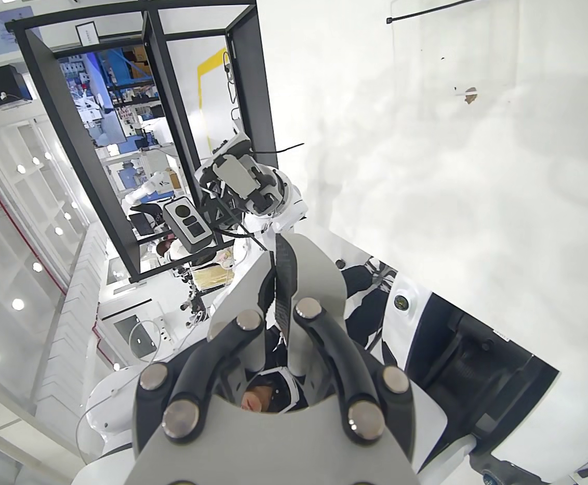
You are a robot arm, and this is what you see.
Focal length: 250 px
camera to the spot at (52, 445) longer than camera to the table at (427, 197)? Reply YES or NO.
YES
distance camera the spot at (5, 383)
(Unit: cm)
227
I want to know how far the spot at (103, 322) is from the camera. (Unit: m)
4.00
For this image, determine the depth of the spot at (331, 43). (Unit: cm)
34
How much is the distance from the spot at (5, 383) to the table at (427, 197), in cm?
407
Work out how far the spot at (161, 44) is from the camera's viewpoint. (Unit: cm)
66
